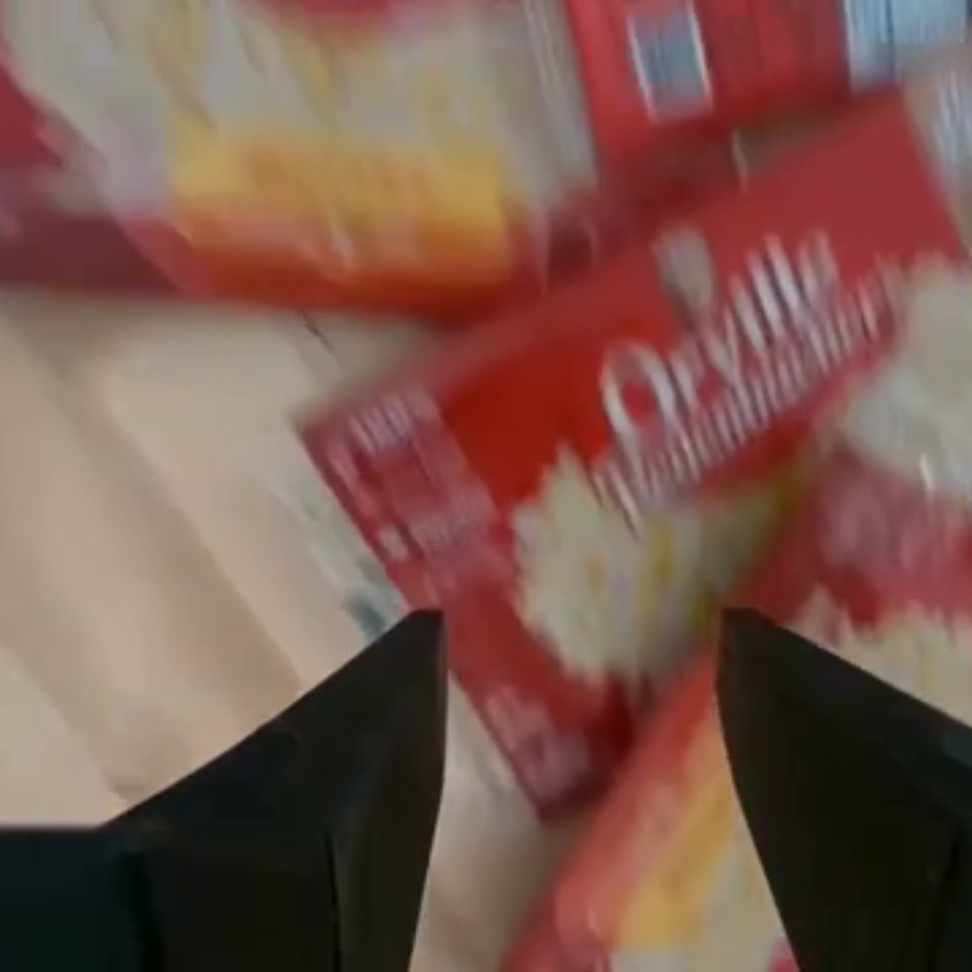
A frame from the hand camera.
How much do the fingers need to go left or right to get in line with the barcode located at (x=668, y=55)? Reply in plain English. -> 2.2 cm to the right, more or less.
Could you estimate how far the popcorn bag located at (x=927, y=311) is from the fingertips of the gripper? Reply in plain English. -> approx 11.2 cm
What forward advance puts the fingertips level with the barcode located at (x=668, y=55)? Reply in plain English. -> The barcode located at (x=668, y=55) is 10.0 cm ahead.
